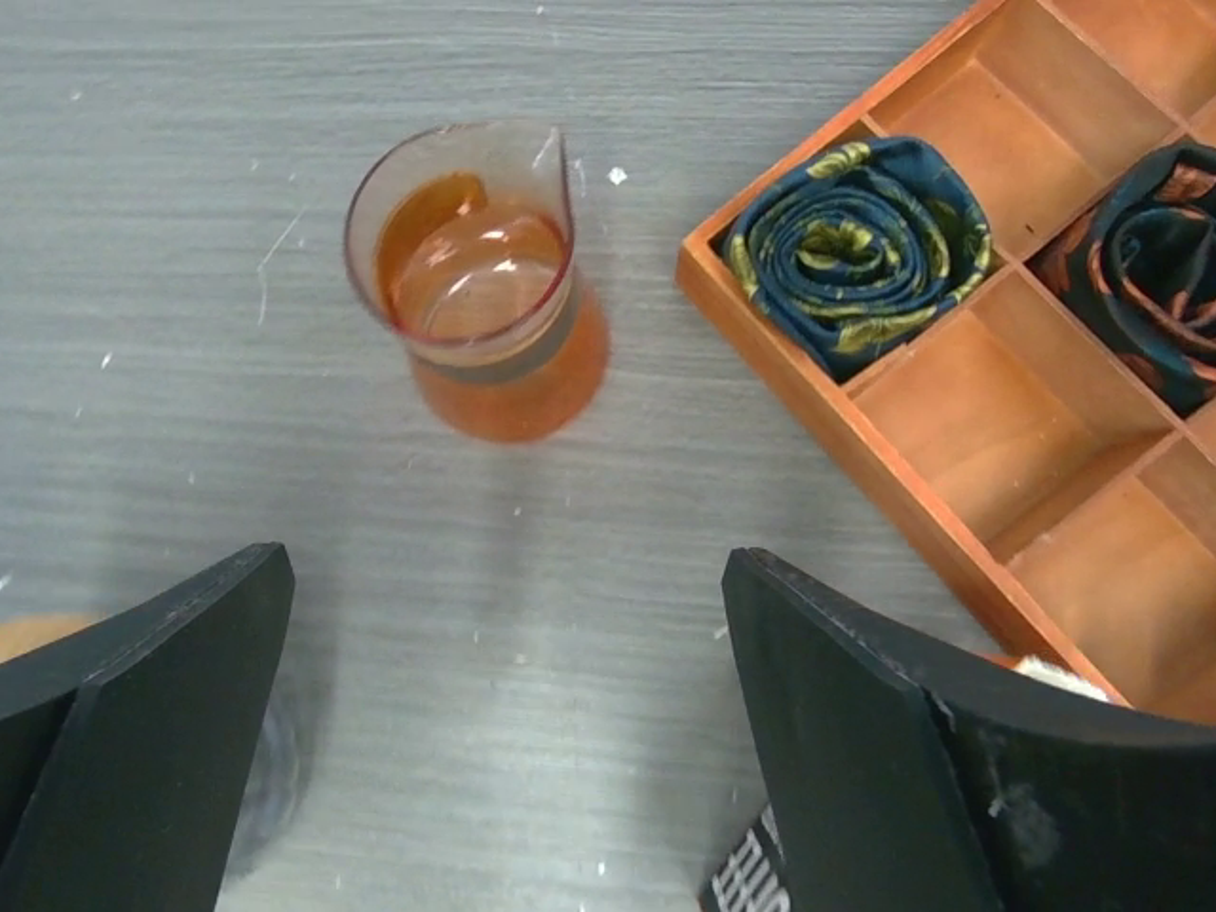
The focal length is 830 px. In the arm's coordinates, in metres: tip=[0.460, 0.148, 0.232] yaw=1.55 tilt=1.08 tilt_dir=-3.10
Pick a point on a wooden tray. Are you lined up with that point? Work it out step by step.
Wooden tray: at (1118, 523)
Spot straight below the gripper: (569, 607)
Error right in the picture ≈ 0.225 m
Error up in the picture ≈ 0.033 m
Picture right, in the arm's axes = (cos(yaw), sin(yaw)) = (cos(1.55), sin(1.55)) = (0.021, 1.000)
Picture up, in the arm's axes = (-sin(yaw), cos(yaw)) = (-1.000, 0.021)
Move = error right · picture right + error up · picture up = 0.225 · (0.021, 1.000) + 0.033 · (-1.000, 0.021) = (-0.028, 0.226) m
New position = tip + move = (0.460, 0.148) + (-0.028, 0.226) = (0.432, 0.374) m
Distance to move = √((-0.028)² + 0.226²) = 0.228 m
Lined up (within 0.02 m)? 0.228 ≥ 0.02, so no
